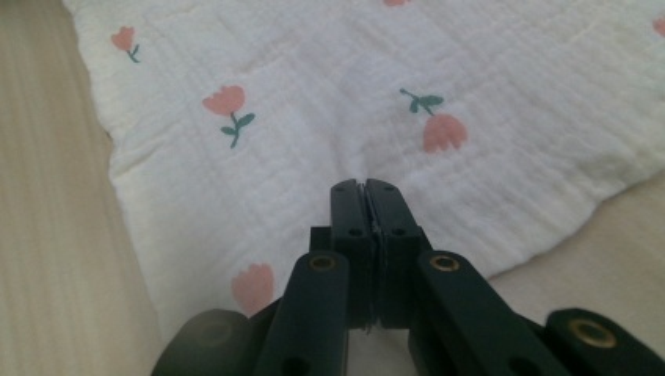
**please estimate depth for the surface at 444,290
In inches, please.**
Maybe 2.4 in.

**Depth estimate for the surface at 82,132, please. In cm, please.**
Maybe 15.2 cm.

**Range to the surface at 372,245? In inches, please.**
It's roughly 3.2 in from the lens.

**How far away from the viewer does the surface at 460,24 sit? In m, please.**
The depth is 0.166 m.

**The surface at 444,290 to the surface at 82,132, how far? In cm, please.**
About 16.6 cm.

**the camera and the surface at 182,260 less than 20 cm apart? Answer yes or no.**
yes

